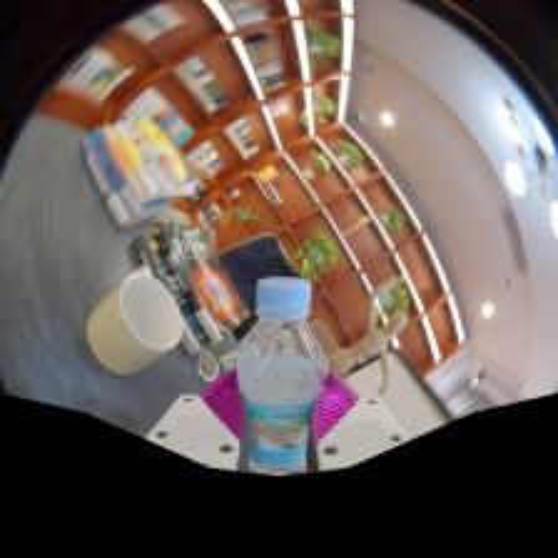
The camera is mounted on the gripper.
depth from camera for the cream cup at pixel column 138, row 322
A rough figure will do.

0.21m

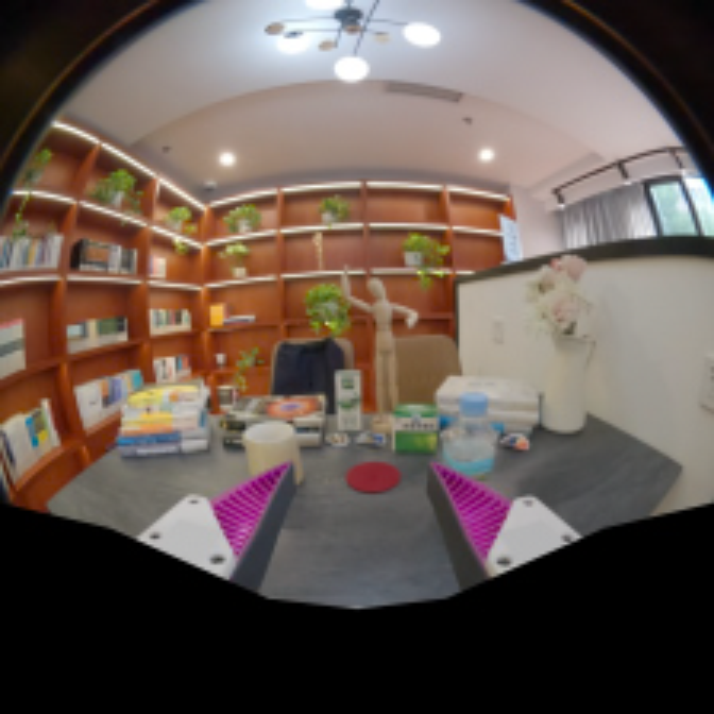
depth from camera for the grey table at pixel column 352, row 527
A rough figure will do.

0.30m

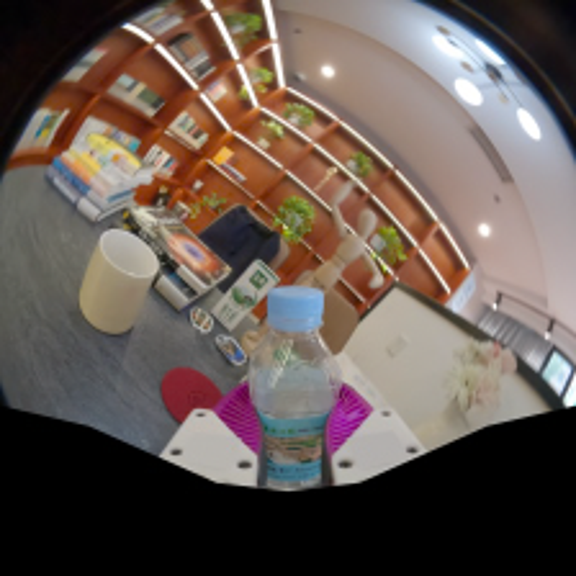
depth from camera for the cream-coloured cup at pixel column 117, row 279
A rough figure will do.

0.16m

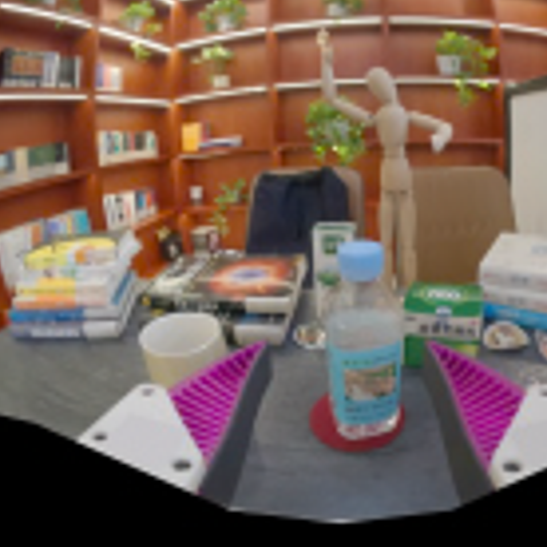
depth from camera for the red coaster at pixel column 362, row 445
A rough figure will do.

0.26m

